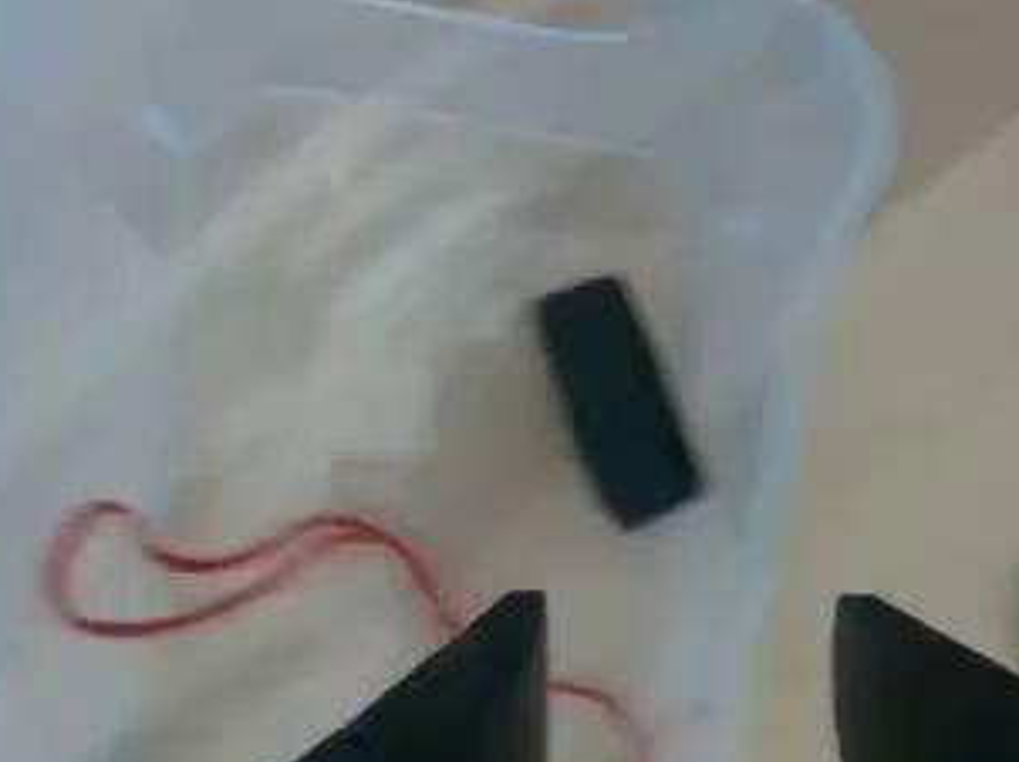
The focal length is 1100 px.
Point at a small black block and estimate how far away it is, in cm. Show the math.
Position in the image: (609, 375)
Opposite edges: (574, 284), (659, 515)
Size in the image = sqrt((659 - 574)^2 + (515 - 284)^2) = 246 px
True size: about 5.2 cm
Distance from the camera = focal length * true size / size in the image = 1100 * 5.2 / 246 = 23.3 cm
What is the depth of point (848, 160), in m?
0.247
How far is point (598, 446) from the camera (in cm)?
23.0
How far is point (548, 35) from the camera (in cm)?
24.1
